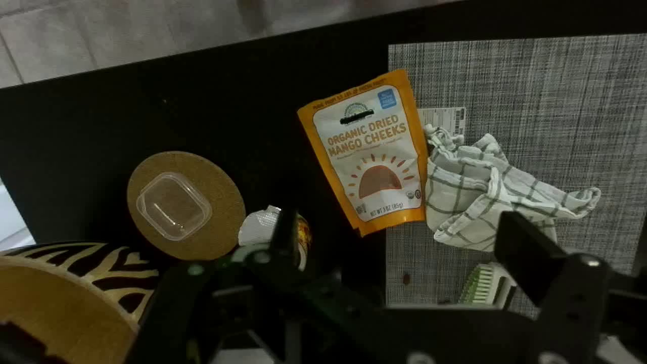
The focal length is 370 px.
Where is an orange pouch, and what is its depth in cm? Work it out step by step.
Position in the image: (373, 151)
Endpoints: (350, 89), (402, 223)
Apparent span = √((402 − 350)² + (223 − 89)²) = 144 px
Actual span ≈ 17.6 cm
Distance from the camera = focal length × actual span ÷ apparent span = 370 × 17.6 ÷ 144 = 45.2 cm
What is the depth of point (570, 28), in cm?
40.2
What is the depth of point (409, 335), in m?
0.07
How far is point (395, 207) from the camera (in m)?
0.45
